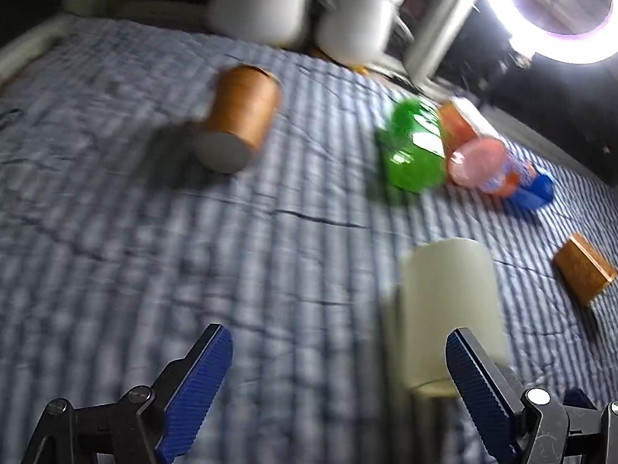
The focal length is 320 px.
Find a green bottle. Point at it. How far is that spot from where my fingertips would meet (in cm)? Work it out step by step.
Where the fingertips would meet: pixel (339, 323), depth ≈ 13.1 cm
Green bottle: pixel (415, 155), depth ≈ 31.5 cm
Forward = object depth - fingertip depth = 31.5 - 13.1 = 18.4 cm
Right of the fingertips ≈ 7.7 cm
Down from the fingertips ≈ -12.0 cm
Total distance = √(forward² + right² + down²) = √(18.4² + 7.7² + (-12.0)²) = 23.3 cm
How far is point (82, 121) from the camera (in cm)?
24.3
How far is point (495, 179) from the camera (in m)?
0.385
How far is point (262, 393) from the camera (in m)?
0.179
